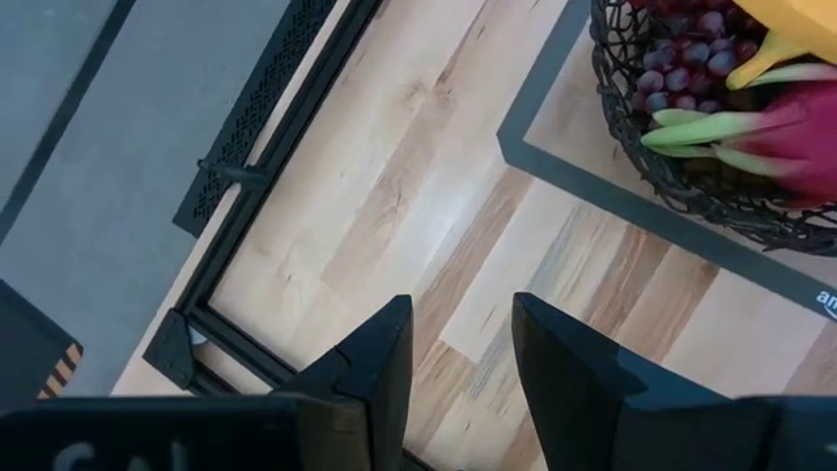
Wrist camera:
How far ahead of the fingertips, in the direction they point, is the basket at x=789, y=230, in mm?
approximately 158 mm
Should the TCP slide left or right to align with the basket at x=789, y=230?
right
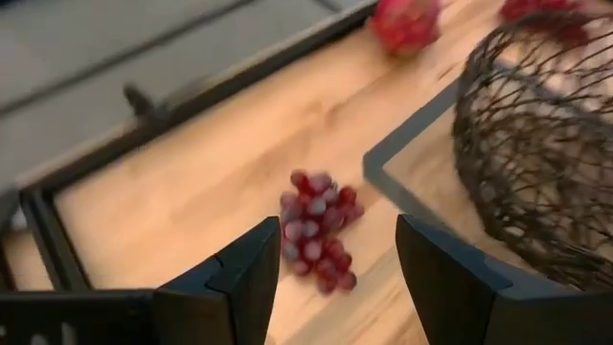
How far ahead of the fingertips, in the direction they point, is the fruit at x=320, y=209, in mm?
approximately 176 mm
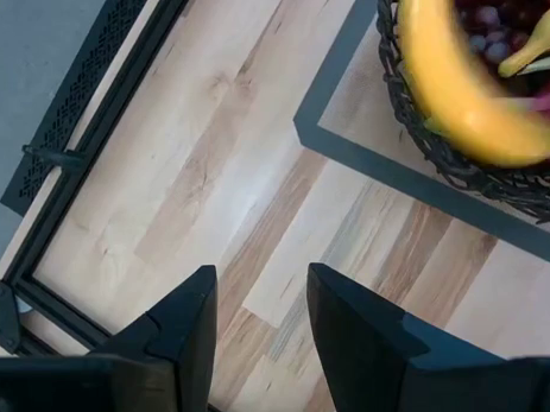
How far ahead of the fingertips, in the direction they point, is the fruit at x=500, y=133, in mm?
approximately 183 mm
